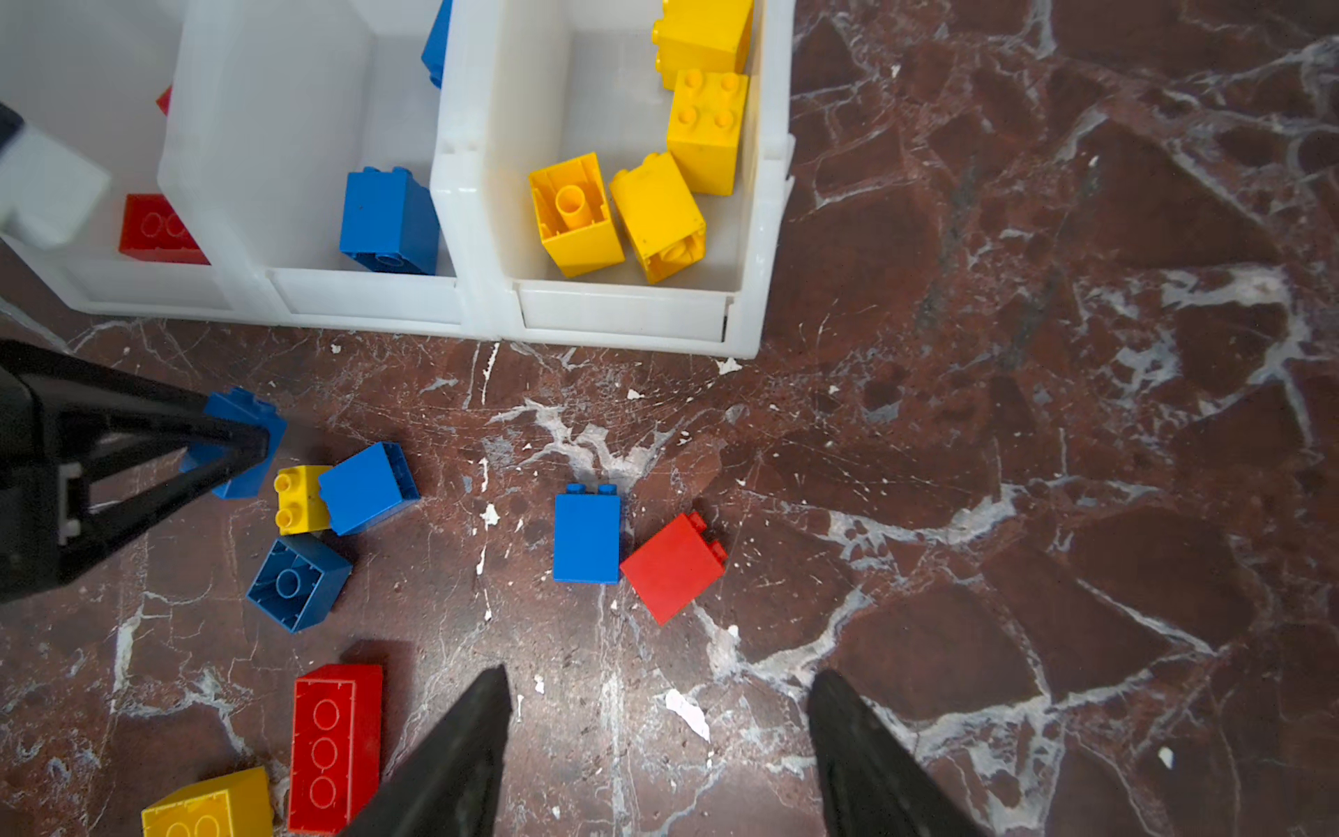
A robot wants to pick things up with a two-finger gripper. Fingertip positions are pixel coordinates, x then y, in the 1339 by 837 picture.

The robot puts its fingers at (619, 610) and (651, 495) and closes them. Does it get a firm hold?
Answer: Yes

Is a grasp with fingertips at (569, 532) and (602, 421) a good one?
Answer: No

